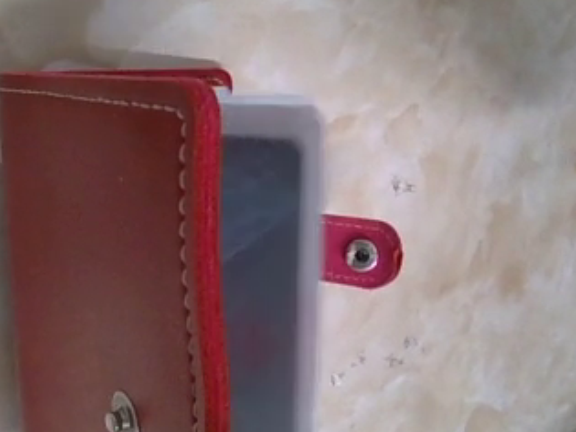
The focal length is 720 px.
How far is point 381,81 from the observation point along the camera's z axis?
260mm

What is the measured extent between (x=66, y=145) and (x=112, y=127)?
1.9cm

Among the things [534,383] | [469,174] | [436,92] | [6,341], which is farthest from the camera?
[534,383]

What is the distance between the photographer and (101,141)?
0.386 ft

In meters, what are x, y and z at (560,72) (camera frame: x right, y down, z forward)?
(0.127, -0.067, 0.358)

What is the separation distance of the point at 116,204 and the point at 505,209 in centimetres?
26.5

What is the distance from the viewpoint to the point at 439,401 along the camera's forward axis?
343mm

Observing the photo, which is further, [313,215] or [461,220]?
[461,220]

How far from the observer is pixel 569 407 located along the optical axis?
472 millimetres

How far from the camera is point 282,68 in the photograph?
0.731 feet

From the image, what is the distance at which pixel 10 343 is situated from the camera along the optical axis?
0.173m

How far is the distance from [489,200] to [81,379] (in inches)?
9.42

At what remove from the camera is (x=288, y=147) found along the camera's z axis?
121mm

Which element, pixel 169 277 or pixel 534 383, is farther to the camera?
pixel 534 383

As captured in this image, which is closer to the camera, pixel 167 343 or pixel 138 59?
pixel 167 343

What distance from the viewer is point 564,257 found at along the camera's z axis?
0.410 meters

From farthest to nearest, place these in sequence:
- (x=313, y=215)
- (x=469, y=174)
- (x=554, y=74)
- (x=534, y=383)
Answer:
(x=534, y=383)
(x=554, y=74)
(x=469, y=174)
(x=313, y=215)

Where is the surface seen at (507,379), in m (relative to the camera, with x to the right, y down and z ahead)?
(0.115, 0.087, 0.393)

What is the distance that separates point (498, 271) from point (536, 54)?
101 millimetres

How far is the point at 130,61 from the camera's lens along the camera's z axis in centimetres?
18.3

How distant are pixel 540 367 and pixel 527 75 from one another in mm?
175

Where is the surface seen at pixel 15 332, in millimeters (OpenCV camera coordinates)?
(-65, 28, 164)

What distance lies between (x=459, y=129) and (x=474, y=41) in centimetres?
3.5
